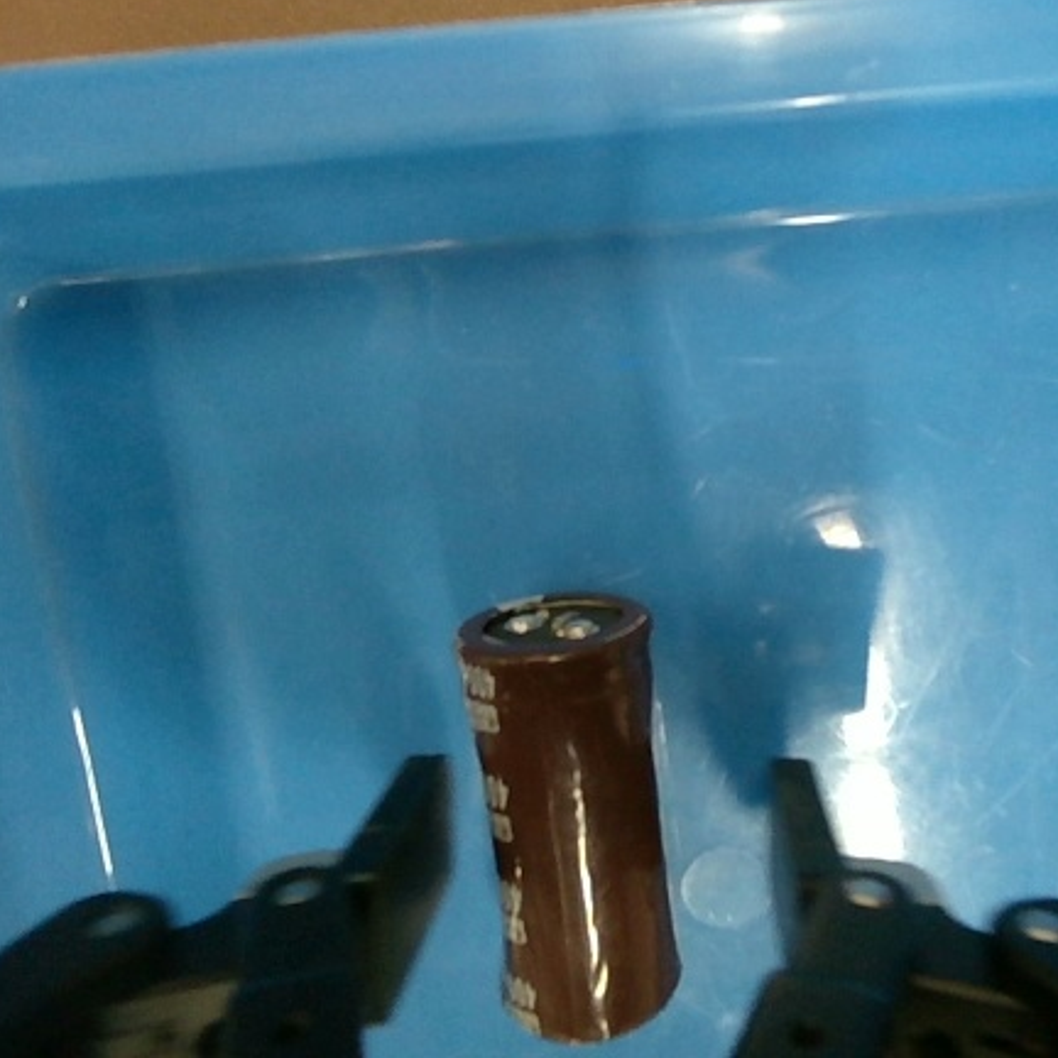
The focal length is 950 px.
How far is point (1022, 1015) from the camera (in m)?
0.10
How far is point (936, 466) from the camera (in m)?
0.15
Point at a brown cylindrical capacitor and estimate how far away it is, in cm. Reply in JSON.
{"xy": [574, 851], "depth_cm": 13.5}
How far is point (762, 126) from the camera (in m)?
0.12
